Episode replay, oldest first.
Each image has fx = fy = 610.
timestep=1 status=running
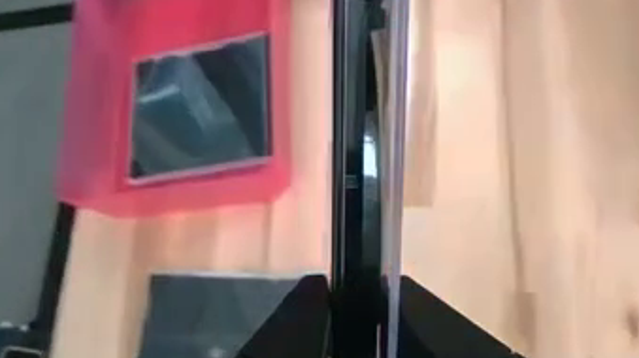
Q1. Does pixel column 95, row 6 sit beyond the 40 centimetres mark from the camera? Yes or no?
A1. Yes

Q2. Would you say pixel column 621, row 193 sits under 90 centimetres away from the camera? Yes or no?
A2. Yes

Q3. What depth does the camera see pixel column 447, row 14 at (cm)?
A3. Roughly 52.8 centimetres from the viewpoint.

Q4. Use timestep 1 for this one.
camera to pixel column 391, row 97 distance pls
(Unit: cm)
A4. Depth: 8.8 centimetres.

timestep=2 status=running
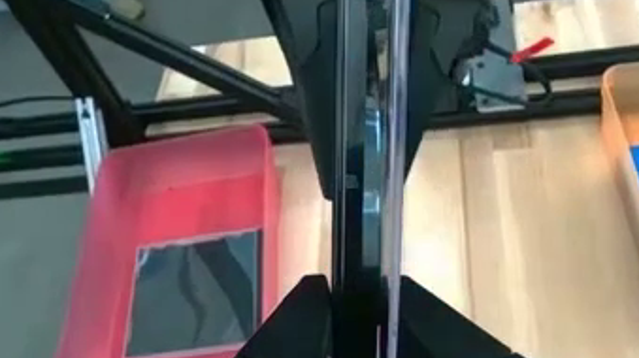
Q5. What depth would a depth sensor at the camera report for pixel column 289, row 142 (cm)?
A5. It's 69.7 centimetres away.

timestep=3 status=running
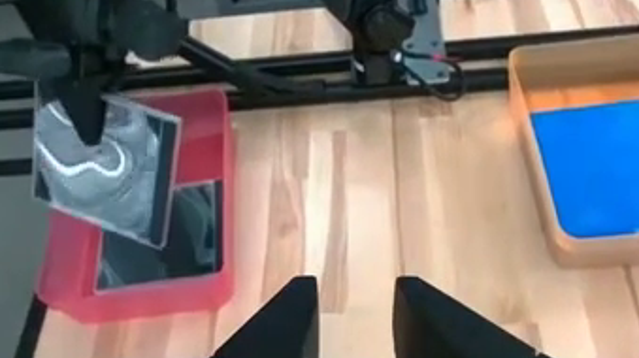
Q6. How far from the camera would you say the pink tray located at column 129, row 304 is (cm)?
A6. Somewhere near 59.1 centimetres.

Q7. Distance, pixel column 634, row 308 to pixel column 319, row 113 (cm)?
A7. 40.5 centimetres or so.

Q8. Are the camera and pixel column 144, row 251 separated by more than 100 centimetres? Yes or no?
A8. No

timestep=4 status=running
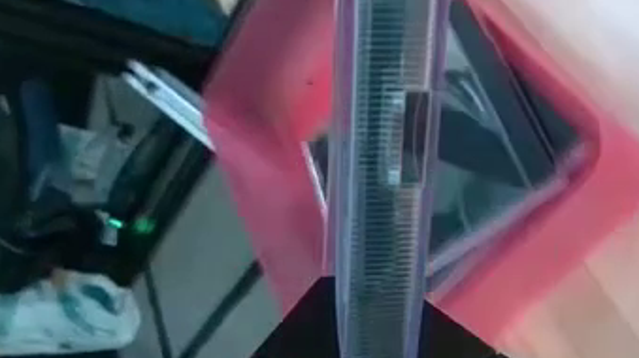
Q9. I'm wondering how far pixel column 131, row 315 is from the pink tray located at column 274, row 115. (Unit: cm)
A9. roughly 241.1 centimetres

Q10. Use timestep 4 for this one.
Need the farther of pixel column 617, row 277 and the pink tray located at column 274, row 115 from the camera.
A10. The more distant is the pink tray located at column 274, row 115.

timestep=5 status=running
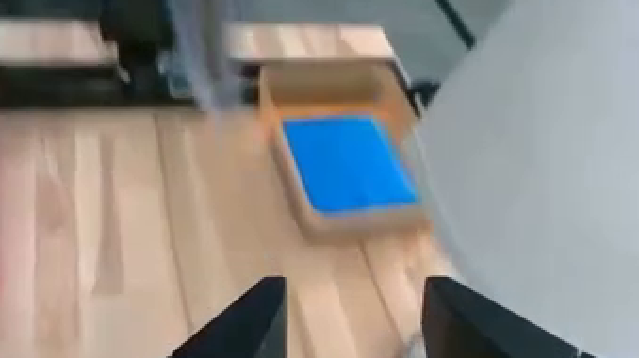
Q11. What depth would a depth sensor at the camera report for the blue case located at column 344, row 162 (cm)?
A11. 75.1 centimetres, roughly.

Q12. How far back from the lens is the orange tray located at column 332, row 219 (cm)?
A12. Its depth is about 66.5 centimetres.

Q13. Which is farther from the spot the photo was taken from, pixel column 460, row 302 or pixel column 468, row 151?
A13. Farther: pixel column 468, row 151

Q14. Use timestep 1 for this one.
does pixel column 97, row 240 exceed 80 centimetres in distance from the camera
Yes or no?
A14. No

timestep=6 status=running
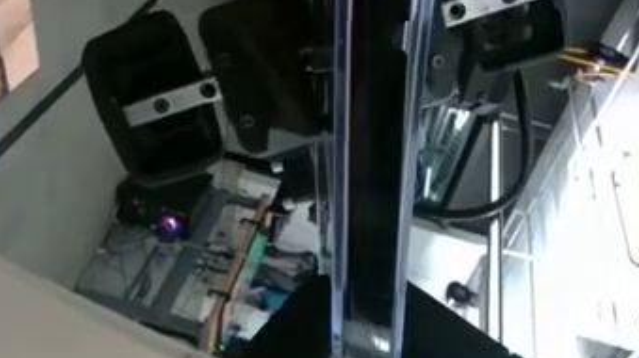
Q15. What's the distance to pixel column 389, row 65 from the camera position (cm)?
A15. 7.3 centimetres.

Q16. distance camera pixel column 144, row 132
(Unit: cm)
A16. The camera is 25.3 centimetres from pixel column 144, row 132.

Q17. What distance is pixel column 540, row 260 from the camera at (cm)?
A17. 446.2 centimetres, roughly.

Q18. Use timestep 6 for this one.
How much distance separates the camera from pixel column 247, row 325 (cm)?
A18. I'd estimate 399.5 centimetres.

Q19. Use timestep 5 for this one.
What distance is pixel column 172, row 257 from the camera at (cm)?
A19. The camera is 65.7 centimetres from pixel column 172, row 257.

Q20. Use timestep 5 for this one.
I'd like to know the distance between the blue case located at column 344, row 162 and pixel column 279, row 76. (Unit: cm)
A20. Somewhere around 15.5 centimetres.

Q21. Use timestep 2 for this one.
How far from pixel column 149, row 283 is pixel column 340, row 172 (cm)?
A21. Somewhere around 55.7 centimetres.

